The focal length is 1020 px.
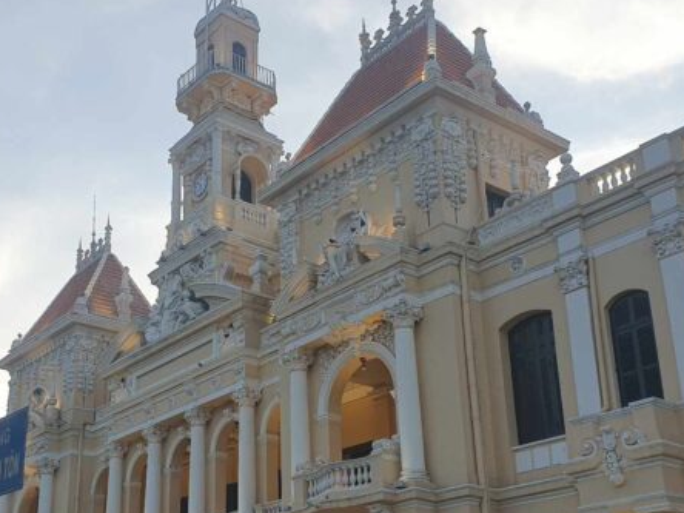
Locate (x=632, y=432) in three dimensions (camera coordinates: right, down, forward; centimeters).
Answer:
(512, 312, 1831)

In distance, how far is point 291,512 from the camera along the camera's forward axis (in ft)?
77.3

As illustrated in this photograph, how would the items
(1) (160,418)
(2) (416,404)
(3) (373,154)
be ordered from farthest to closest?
(1) (160,418) → (3) (373,154) → (2) (416,404)

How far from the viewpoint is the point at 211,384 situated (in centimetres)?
3024

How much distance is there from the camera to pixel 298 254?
28.2 m

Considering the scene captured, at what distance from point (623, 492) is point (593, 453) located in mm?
925

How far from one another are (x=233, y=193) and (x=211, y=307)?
22.1ft

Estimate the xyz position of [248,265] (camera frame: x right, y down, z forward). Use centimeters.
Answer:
(-314, 31, 3420)

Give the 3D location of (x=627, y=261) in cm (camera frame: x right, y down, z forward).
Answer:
(572, 11, 2103)

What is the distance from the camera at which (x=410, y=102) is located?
83.7ft

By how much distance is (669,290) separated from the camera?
2001 centimetres

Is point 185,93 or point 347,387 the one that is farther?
point 185,93

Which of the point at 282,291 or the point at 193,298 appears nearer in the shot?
the point at 282,291

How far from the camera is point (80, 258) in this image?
150 feet

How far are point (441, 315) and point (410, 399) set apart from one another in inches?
81.1

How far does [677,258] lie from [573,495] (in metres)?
5.02

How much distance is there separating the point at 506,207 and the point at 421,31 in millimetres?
7415

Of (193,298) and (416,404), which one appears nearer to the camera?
(416,404)

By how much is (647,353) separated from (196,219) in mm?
20082

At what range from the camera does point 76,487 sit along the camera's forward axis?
35232 millimetres

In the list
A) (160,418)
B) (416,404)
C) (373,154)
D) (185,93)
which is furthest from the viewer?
(185,93)

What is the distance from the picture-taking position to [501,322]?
75.4ft

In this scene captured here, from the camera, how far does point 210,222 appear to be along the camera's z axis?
3569 cm
